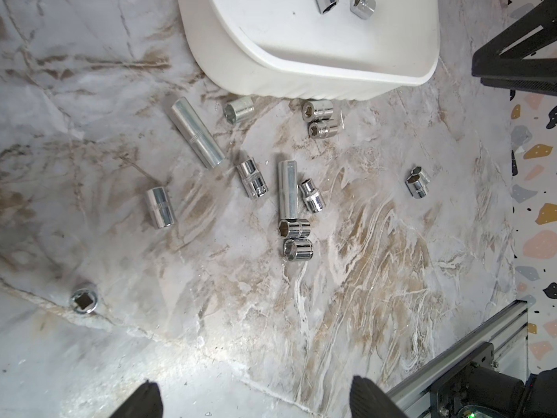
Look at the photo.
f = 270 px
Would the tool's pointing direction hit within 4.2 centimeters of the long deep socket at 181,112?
no
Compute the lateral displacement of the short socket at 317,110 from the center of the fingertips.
5.5 centimeters right
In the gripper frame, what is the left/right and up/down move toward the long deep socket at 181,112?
5.2 centimeters left / 8.1 centimeters up
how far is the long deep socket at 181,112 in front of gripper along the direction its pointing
roughly 13.7 centimeters
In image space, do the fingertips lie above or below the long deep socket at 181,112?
below
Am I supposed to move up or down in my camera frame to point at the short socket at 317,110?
up
